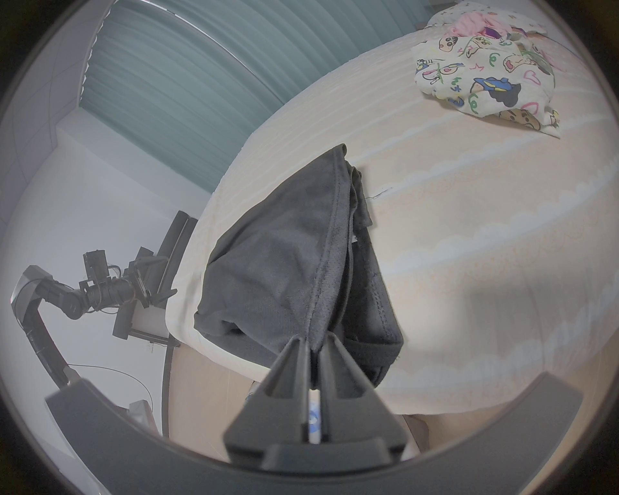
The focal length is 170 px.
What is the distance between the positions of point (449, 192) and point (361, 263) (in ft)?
0.295

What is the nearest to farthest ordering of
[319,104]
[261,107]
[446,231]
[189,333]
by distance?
[446,231] < [189,333] < [319,104] < [261,107]

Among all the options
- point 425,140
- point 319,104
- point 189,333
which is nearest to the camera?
point 425,140

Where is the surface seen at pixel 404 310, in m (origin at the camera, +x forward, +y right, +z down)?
(0.092, 0.059, 0.038)

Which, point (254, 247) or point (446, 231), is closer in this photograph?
point (446, 231)

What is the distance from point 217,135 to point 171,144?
65.4 cm

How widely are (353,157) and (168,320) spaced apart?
0.721m

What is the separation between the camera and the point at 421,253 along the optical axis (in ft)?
0.328

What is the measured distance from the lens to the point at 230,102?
1.158 metres

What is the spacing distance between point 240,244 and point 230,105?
176.5cm

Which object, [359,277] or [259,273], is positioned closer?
[359,277]

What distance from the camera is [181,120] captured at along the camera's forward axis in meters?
1.218

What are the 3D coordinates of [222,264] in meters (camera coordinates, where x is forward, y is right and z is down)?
(0.233, -0.130, 0.024)

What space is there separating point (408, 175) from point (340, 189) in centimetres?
6.7

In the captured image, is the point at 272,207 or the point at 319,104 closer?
the point at 272,207

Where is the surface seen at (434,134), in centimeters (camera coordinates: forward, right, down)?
(13.1, 13.4, -12.1)

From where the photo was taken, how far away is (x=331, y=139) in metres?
0.254

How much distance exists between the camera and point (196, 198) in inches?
78.08

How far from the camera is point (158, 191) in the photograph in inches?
61.15

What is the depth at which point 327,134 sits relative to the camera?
27.4 centimetres

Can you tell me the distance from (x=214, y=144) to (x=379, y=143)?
2053 millimetres

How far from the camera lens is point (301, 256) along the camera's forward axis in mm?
148

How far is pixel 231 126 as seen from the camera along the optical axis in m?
1.378
